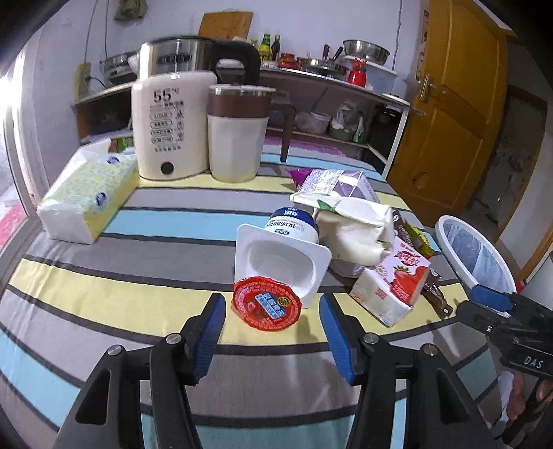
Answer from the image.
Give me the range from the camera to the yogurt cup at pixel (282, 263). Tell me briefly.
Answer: The distance between the lens and the yogurt cup at pixel (282, 263) is 144 millimeters.
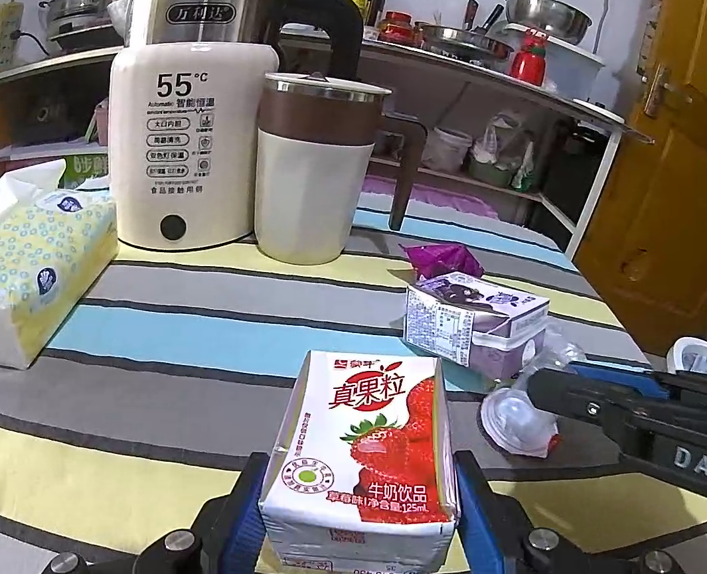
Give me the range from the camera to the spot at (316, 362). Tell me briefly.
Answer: The distance between the lens and the spot at (316, 362) is 142 millimeters.
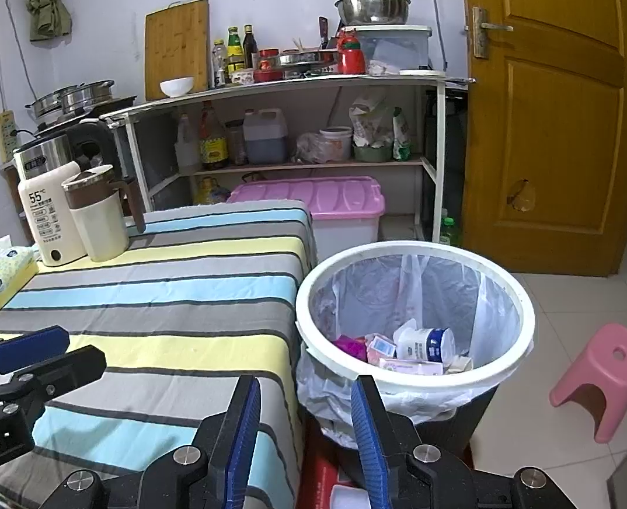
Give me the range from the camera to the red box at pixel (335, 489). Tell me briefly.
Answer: The distance between the lens and the red box at pixel (335, 489) is 407 millimeters.
